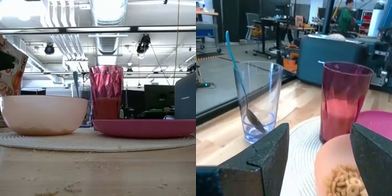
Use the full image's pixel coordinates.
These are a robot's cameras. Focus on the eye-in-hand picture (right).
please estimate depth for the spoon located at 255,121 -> 32.8 centimetres.
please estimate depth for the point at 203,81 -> 287.7 centimetres.
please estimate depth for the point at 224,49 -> 493.6 centimetres.
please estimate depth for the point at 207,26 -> 377.4 centimetres.
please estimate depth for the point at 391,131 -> 40.7 centimetres.
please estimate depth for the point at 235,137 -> 36.4 centimetres.
